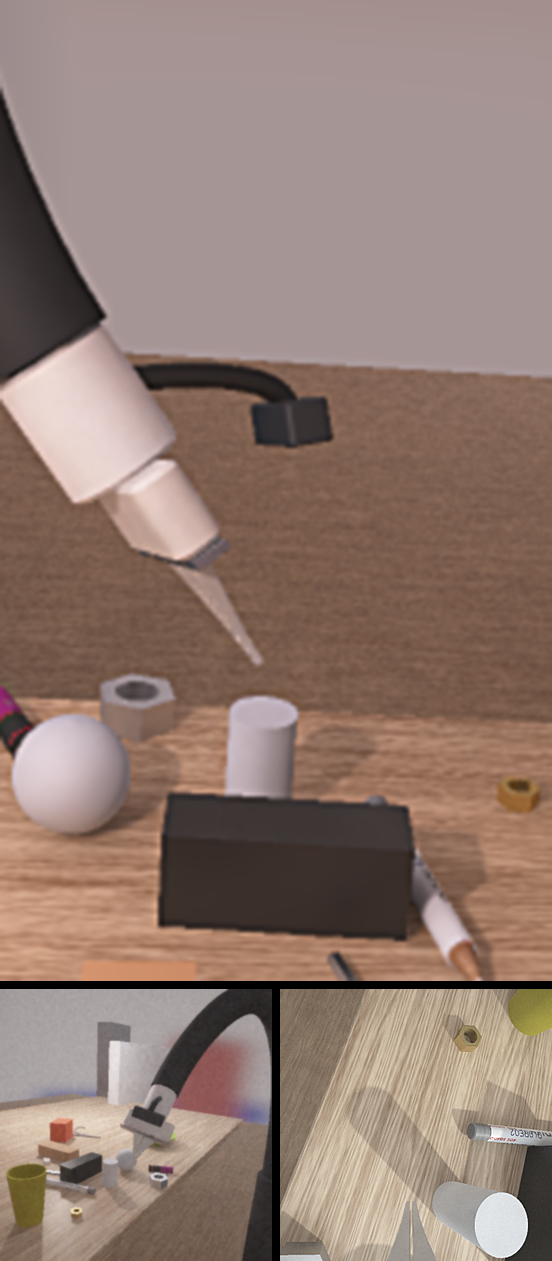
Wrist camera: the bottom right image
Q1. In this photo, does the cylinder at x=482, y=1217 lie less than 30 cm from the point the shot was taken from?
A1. yes

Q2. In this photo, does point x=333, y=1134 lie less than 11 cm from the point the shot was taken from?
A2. no

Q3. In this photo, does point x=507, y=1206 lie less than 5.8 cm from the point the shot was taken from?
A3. no

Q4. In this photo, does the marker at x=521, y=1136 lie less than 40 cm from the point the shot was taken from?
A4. yes

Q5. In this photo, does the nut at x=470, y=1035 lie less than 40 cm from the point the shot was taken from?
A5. yes

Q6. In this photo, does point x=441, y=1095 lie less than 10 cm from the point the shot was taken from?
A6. no

